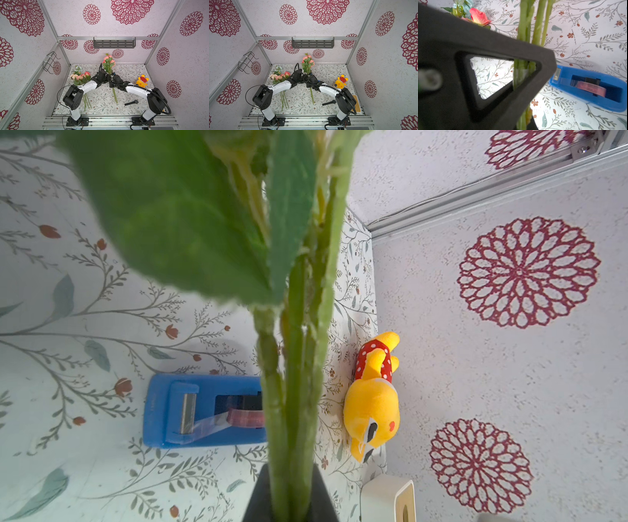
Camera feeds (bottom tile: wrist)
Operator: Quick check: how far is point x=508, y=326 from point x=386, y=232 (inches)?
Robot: 13.0 inches
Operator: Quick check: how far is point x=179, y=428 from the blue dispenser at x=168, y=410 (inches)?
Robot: 0.6 inches
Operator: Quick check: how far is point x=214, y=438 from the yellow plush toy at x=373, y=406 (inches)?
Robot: 10.3 inches
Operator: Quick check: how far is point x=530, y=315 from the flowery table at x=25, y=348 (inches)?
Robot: 27.8 inches
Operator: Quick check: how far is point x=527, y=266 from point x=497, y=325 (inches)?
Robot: 4.7 inches
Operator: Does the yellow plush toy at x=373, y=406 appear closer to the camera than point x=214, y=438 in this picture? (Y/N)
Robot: N
